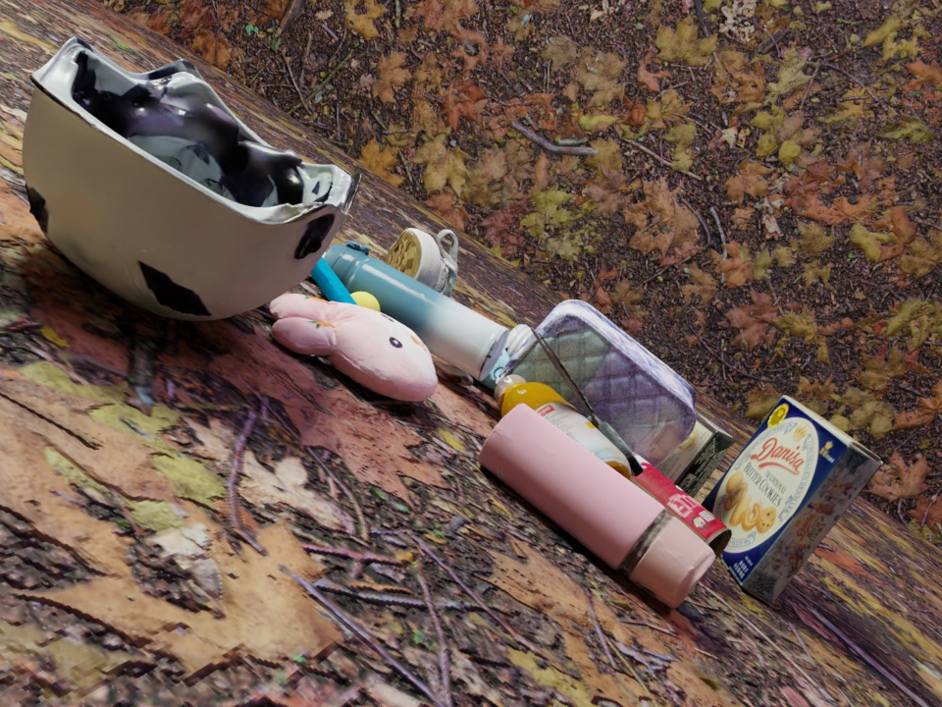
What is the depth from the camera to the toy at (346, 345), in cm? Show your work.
Edges: (271, 301), (438, 382)
True size across the line of sight ≈ 16.4 cm
Size in pixels = √((438 - 271)² + (382 - 301)²) = 186 px
Focal length ≈ 900 px
Distance = focal length · true size / size in pixels = 900 · 16.4 / 186 = 79.4 cm
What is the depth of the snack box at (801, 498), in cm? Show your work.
Edges: (842, 431), (733, 577)
True size across the line of sight ≈ 19.6 cm
Size in pixels = √((842 - 733)² + (577 - 431)²) = 182 px
Distance = focal length · true size / size in pixels = 900 · 19.6 / 182 = 96.9 cm
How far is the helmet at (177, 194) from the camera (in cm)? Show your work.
Edges: (31, 75), (312, 267)
True size across the line of sight ≈ 24.7 cm
Size in pixels = √((312 - 31)² + (267 - 75)²) = 340 px
Distance = focal length · true size / size in pixels = 900 · 24.7 / 340 = 65.4 cm
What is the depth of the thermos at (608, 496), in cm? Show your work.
Edges: (494, 426), (700, 580)
True size across the line of sight ≈ 21.4 cm
Size in pixels = √((700 - 494)² + (580 - 426)²) = 257 px
Distance = focal length · true size / size in pixels = 900 · 21.4 / 257 = 74.9 cm
